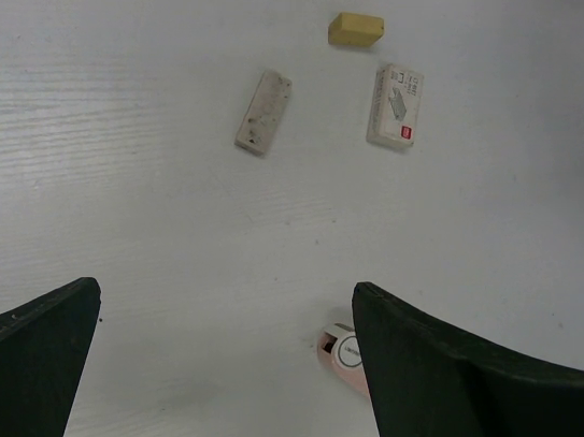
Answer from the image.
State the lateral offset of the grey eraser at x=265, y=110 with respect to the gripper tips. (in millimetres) right 22
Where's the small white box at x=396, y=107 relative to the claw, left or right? right
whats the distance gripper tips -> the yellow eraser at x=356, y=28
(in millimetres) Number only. 224
